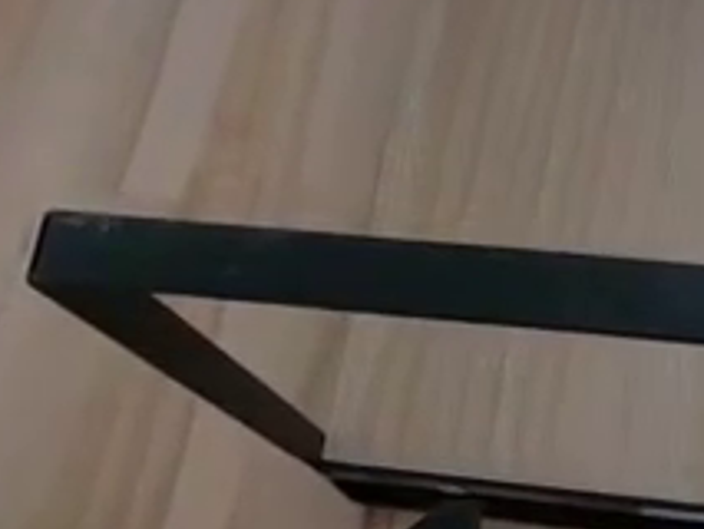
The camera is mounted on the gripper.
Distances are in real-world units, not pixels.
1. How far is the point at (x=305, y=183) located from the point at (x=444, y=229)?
About 8.4 centimetres
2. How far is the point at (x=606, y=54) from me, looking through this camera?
About 30.9 centimetres
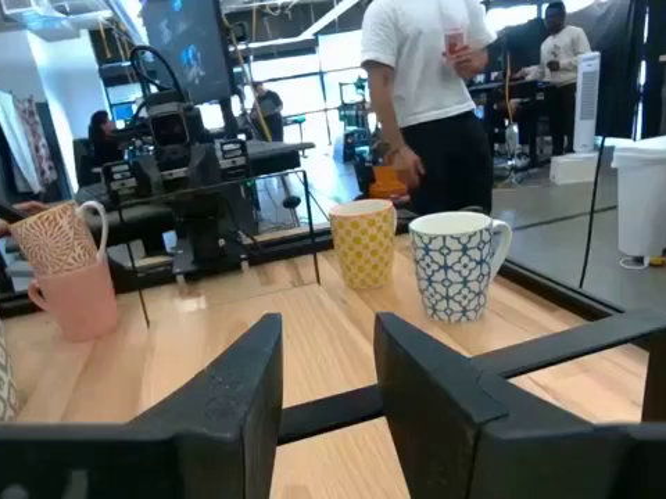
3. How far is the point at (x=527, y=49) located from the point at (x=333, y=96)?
About 194.3 centimetres
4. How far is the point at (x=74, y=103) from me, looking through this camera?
About 430.2 centimetres
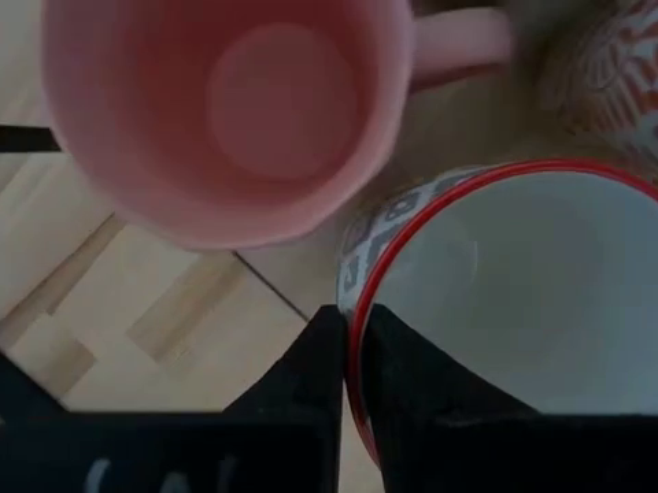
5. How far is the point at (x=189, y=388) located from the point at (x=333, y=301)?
About 13.1 centimetres
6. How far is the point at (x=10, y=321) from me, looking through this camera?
About 27.6 centimetres
